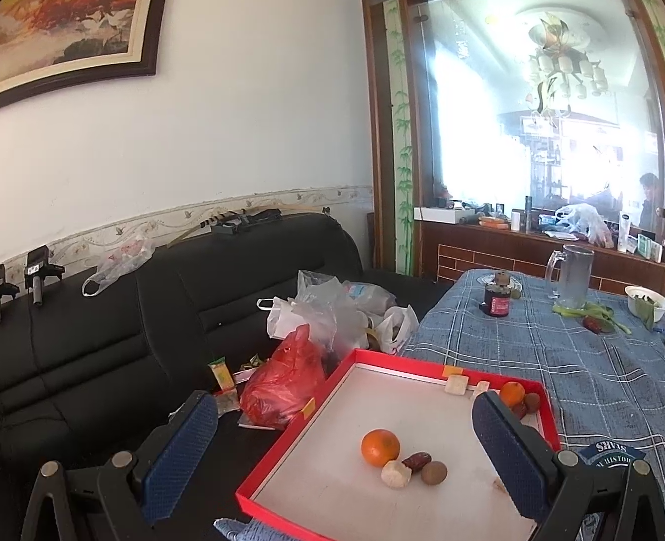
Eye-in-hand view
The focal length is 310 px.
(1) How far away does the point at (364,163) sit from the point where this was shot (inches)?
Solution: 73.2 in
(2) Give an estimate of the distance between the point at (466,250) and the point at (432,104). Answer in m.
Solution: 0.824 m
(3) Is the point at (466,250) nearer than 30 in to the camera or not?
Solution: nope
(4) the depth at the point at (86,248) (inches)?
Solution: 33.3 in
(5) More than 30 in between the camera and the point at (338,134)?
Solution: yep
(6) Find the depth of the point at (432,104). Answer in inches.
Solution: 56.0 in
